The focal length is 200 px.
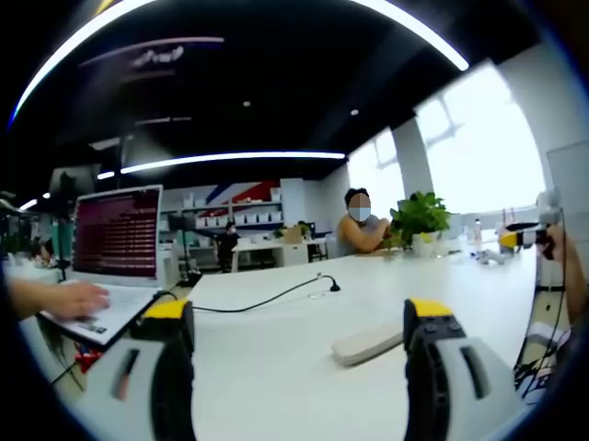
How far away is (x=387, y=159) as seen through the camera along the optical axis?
3.200 m

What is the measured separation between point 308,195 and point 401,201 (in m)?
4.596

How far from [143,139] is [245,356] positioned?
144.09 inches

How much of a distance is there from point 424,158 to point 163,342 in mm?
3135

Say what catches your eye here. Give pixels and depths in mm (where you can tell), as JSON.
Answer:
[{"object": "white table", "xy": [276, 367], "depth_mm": 247}, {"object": "flat pale case", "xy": [368, 342], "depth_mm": 260}, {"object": "black cable", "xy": [268, 300]}]

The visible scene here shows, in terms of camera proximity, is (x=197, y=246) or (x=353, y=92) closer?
(x=353, y=92)

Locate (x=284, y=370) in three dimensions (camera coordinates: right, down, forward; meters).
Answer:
(-0.024, 0.244, 0.236)

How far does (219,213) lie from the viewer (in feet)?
15.532

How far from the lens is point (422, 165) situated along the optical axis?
240.1cm

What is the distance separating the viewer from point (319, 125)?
122.67 inches

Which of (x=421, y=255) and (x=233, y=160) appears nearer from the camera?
(x=421, y=255)

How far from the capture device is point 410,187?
267.8cm

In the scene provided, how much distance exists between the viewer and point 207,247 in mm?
4472

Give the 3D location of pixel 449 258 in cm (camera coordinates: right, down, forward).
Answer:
(74.0, 19.9, 72.8)

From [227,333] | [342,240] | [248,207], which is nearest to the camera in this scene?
[227,333]

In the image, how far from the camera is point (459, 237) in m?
1.210

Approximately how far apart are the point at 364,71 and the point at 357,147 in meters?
2.280

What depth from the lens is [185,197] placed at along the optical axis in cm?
440.0
